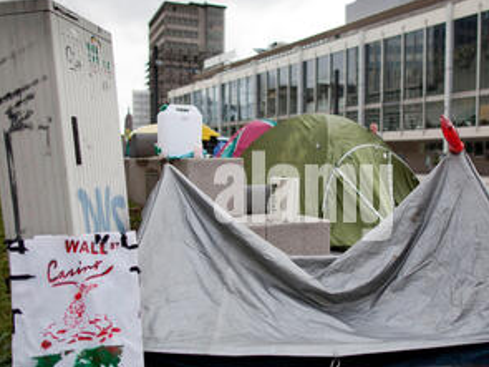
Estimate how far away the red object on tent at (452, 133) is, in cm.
388.9
